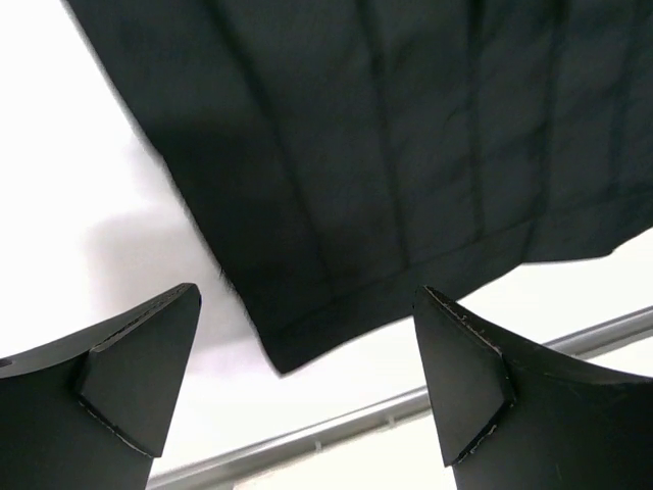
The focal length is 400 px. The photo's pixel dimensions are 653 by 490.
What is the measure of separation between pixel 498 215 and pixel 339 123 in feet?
0.332

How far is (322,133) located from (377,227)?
52 millimetres

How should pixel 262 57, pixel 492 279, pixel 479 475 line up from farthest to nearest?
pixel 492 279, pixel 262 57, pixel 479 475

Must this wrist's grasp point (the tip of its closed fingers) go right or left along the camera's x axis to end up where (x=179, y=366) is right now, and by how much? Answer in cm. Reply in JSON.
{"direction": "left", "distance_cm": 4.1}

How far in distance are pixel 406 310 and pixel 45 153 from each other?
6.95 inches

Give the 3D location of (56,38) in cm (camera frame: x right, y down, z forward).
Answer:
(-8.1, -6.5, 12.2)

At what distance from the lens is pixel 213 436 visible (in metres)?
0.226

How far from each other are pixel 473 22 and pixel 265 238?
11.7 centimetres

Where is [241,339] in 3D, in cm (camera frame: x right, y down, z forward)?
(-3.8, 4.5, 19.9)

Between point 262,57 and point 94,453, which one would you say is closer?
point 94,453

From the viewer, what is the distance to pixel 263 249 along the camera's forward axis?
0.174 metres

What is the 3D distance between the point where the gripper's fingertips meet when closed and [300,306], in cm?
4.8

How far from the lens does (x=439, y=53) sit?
0.504 ft

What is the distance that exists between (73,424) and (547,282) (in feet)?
0.846

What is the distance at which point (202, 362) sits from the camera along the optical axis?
199 millimetres

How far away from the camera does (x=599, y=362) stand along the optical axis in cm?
30.9

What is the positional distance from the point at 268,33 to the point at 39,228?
10.9 centimetres

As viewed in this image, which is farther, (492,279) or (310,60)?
(492,279)

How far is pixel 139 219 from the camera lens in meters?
0.155

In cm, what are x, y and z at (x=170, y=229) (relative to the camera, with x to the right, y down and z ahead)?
(-6.0, -0.8, 16.1)

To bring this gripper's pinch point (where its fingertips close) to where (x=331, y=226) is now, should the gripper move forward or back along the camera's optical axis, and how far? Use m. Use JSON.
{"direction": "forward", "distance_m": 0.030}

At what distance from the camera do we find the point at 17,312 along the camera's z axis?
0.520 ft

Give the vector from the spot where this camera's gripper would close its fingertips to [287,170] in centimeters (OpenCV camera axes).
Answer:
(-0.7, -4.8, 1.1)

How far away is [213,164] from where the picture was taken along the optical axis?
14.9 cm

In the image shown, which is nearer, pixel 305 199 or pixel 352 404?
pixel 305 199

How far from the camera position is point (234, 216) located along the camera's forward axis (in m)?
0.163

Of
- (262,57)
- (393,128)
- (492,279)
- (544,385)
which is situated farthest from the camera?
(492,279)
